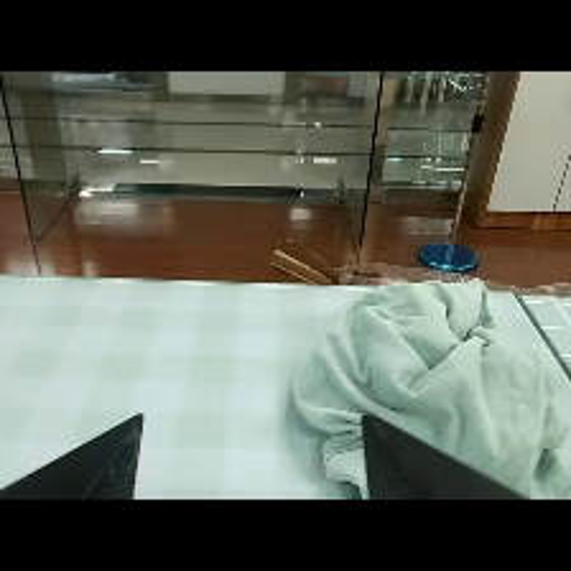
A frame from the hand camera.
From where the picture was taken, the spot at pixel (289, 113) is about 2547mm away.
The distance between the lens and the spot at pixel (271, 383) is 499mm.
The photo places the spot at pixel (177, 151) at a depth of 2576mm.
